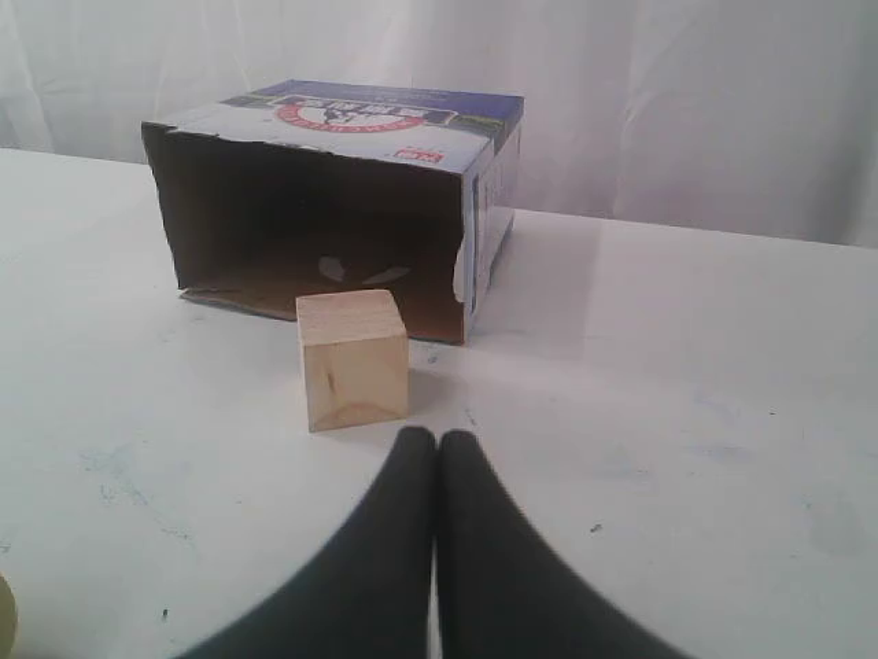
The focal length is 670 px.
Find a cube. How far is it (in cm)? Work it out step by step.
Pixel: (351, 332)
Opposite edges: (348, 293), (361, 422)
Size in pixels = sqrt((361 - 348)^2 + (422 - 293)^2) = 130 px
True size: about 8.1 cm
Distance from the camera = focal length * true size / size in pixels = 670 * 8.1 / 130 = 41.7 cm
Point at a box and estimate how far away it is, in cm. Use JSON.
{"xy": [303, 188], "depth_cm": 69.7}
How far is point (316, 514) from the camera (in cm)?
34.8
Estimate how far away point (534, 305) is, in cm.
54.5
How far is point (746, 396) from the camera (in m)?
0.446
